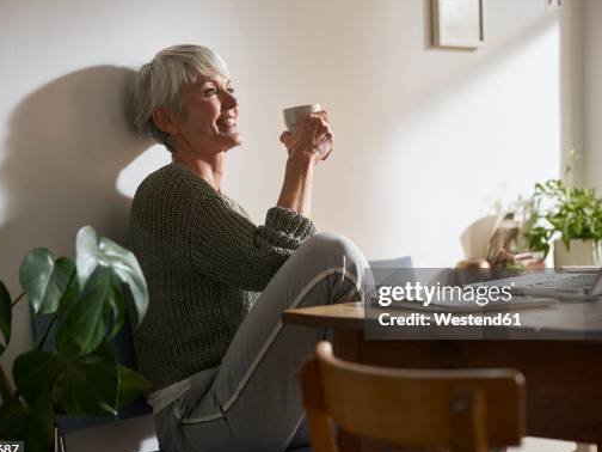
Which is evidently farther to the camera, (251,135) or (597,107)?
(597,107)

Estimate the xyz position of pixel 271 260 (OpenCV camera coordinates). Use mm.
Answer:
(-61, 71, 2004)

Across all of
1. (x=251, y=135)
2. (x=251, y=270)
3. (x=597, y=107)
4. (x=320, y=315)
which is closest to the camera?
(x=320, y=315)

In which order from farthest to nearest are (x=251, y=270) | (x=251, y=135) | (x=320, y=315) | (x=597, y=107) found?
(x=597, y=107) → (x=251, y=135) → (x=251, y=270) → (x=320, y=315)

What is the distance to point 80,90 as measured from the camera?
2.16 m

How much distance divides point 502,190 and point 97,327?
2299 millimetres

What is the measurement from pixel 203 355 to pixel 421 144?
137 centimetres

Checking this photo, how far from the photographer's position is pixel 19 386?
5.34 ft

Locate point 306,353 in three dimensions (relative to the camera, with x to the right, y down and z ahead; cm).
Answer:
(1, 25, 186)

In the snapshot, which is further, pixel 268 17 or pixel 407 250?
pixel 407 250

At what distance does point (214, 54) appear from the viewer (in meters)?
2.33

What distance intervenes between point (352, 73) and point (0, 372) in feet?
5.21

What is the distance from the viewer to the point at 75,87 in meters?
2.15

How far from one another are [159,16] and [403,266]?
976 millimetres

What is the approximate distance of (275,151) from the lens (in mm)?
2677

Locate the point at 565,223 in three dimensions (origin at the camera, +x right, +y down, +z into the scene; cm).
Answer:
(97, -1, 353)

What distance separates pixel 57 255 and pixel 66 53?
1.47 feet

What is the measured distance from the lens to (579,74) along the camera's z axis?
3860 mm

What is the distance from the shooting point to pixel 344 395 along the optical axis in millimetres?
1059

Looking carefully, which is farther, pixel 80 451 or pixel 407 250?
pixel 407 250

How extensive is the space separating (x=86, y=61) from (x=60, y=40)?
8 cm

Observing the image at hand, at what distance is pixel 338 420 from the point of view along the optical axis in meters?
1.09

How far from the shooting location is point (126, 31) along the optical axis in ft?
7.46
